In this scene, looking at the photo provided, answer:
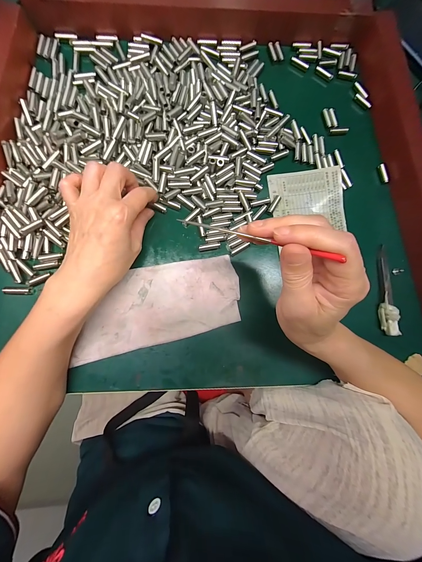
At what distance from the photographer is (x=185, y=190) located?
27.6 centimetres

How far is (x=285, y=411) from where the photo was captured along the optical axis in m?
0.248

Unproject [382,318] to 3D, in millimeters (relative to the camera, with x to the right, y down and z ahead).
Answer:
(203, 44, 281)

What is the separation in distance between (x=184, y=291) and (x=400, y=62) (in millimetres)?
368

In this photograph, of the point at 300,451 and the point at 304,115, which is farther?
the point at 304,115

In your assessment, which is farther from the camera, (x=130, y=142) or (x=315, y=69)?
(x=315, y=69)

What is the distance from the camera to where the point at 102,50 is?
0.284 meters

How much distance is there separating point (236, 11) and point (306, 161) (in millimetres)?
189

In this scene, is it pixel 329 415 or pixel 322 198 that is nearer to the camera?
pixel 329 415

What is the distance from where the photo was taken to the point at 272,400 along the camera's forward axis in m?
0.269

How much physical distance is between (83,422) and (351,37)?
2.304 ft

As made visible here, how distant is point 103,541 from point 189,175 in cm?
32.5

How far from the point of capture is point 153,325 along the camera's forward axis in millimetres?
262

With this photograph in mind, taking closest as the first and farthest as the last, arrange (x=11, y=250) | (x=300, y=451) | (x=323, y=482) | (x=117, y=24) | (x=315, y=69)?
(x=323, y=482)
(x=300, y=451)
(x=11, y=250)
(x=117, y=24)
(x=315, y=69)

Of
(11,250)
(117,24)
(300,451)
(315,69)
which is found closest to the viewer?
(300,451)

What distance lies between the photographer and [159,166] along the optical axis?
264 millimetres

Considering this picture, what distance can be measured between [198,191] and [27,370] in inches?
9.43

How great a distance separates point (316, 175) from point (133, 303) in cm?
26.8

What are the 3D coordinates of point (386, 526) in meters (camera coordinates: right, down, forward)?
(0.119, 0.166, 0.161)

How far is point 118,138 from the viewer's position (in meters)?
0.261

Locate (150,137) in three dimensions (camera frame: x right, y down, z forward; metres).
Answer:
(-0.069, -0.164, 0.273)

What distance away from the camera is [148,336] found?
0.258 metres

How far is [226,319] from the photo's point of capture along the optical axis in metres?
0.270
